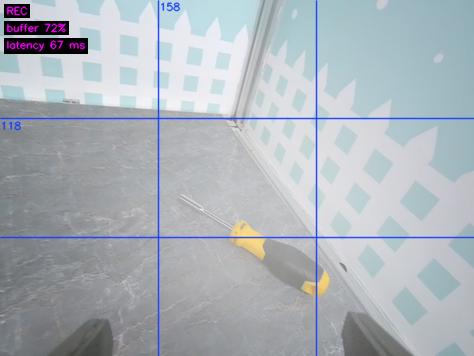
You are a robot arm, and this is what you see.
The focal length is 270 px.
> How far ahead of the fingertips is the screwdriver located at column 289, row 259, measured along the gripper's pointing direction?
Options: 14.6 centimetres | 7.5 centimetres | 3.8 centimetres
14.6 centimetres
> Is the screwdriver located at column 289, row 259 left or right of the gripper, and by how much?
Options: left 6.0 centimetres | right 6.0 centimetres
right 6.0 centimetres
